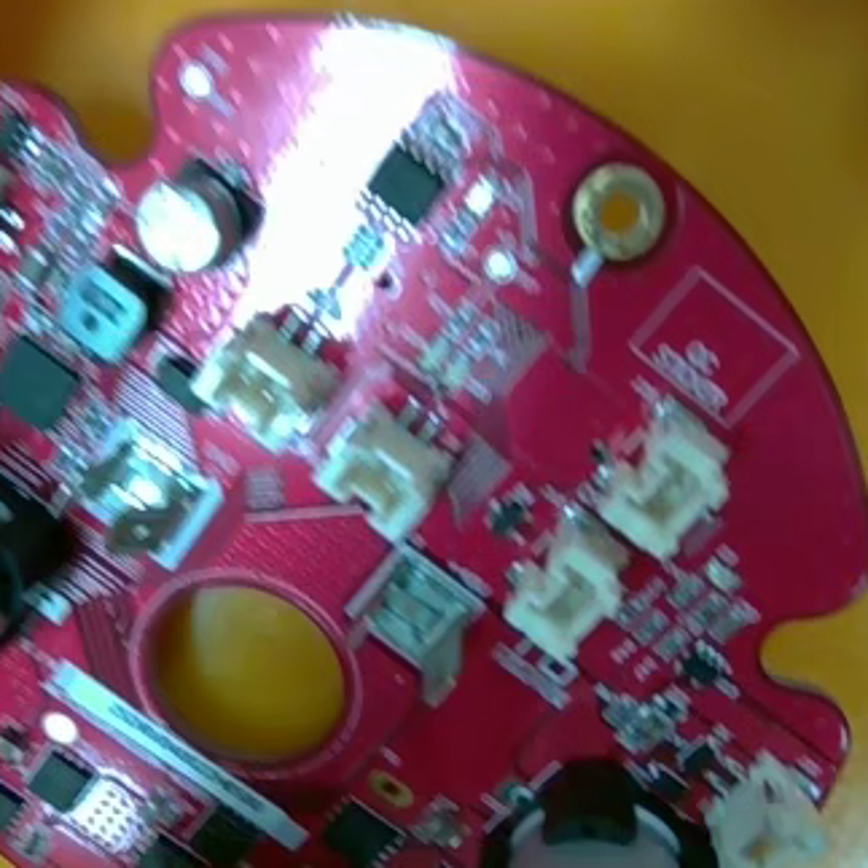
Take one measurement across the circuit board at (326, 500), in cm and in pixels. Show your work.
Real span ≈ 6.9 cm
Edge pixels: (33, 86), (529, 786)
Apparent span = sqrt((529 - 33)^2 + (786 - 86)^2) = 858 px
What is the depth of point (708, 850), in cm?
8.9
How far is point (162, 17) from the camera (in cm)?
8.7
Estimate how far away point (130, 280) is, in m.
0.079
